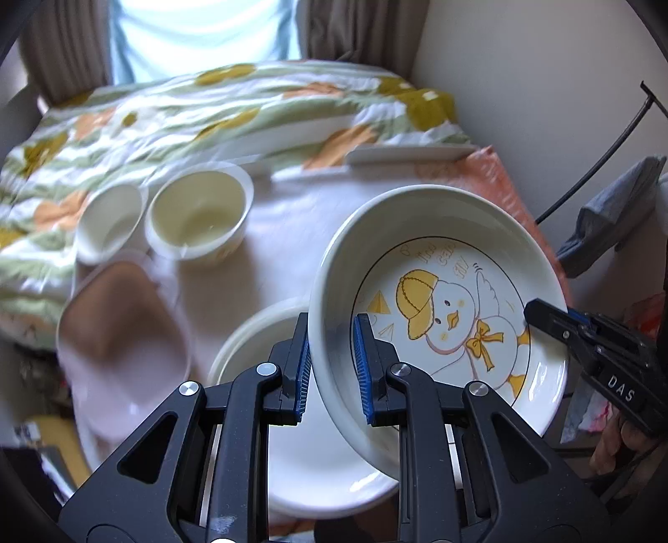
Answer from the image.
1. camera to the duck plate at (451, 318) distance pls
About 14.0cm from the camera.
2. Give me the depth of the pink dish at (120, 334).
The depth is 19.5cm.
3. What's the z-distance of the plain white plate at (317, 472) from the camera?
Looks like 16.7cm.
